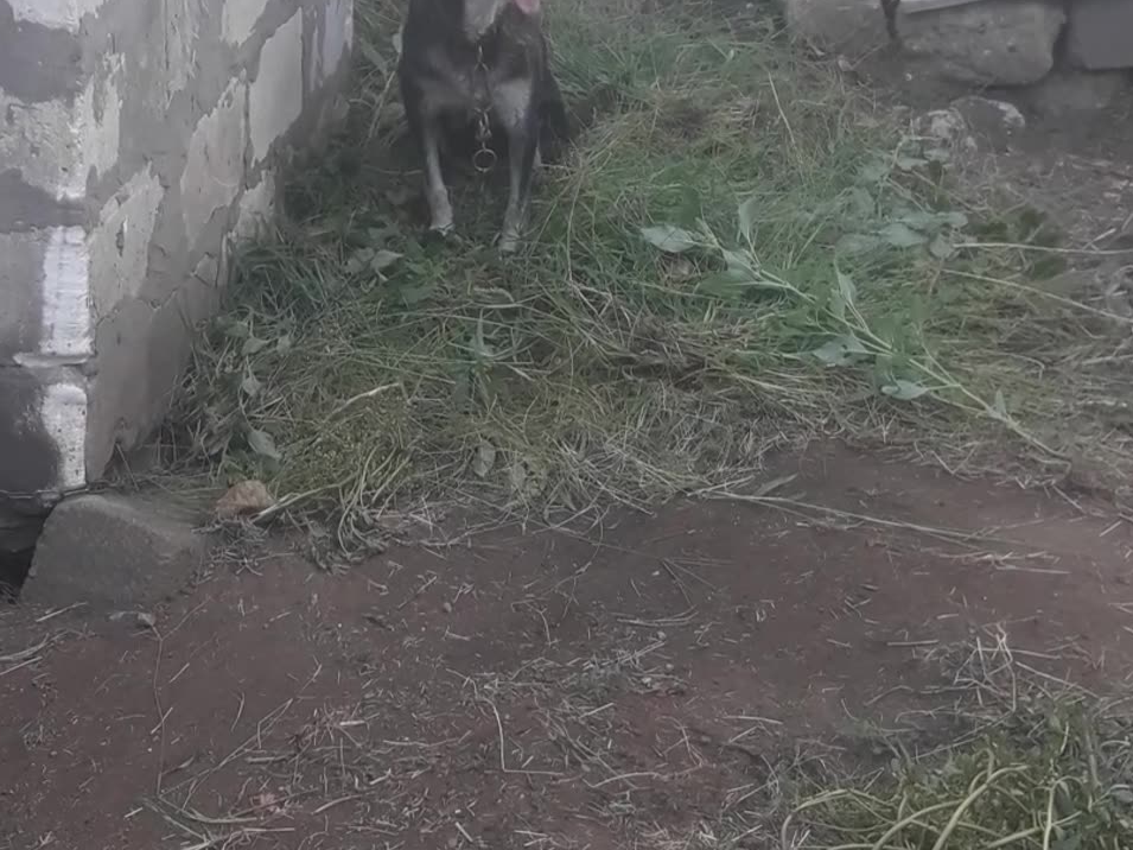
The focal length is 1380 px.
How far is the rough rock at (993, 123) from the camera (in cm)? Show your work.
Endpoints: (961, 118), (1025, 118)
Physical size ≈ 25.1 cm
Apparent size = 1025 - 961 = 64 px
Distance = focal length * physical size / apparent size = 1380 * 25.1 / 64 = 541.2 cm
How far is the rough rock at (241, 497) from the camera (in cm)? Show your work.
Endpoints: (214, 511), (269, 490)
Physical size ≈ 14.2 cm
Apparent size = sqrt((269 - 214)^2 + (511 - 490)^2) = 59 px
Distance = focal length * physical size / apparent size = 1380 * 14.2 / 59 = 332.1 cm
